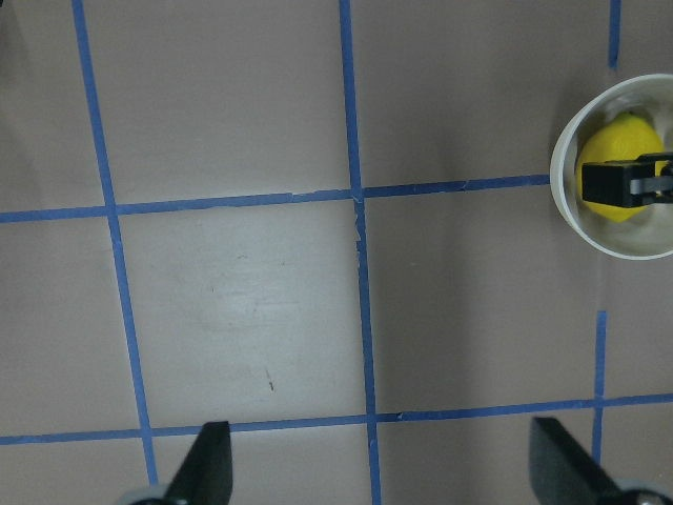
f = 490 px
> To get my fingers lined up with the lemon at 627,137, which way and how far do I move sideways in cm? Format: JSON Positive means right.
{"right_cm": 22.8}
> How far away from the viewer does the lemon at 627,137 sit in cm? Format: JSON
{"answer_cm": 41.0}
